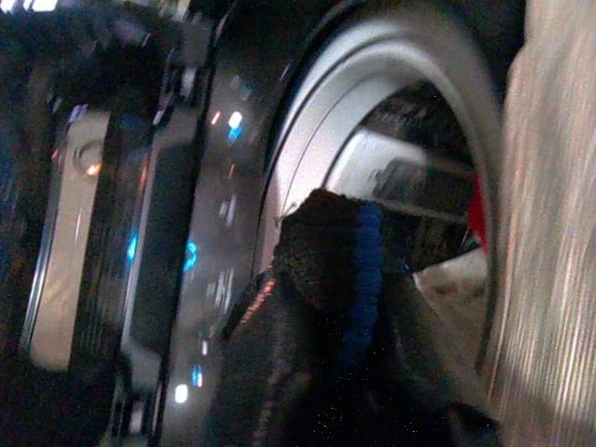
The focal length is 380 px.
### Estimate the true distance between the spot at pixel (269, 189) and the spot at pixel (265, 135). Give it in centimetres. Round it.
~7 centimetres

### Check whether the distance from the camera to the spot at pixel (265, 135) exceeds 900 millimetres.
no

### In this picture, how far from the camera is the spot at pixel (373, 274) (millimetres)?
~66 millimetres

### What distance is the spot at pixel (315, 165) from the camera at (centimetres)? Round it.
~52 centimetres

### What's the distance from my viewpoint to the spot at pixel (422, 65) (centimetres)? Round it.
~29 centimetres

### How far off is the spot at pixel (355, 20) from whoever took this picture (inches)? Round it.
~14 inches

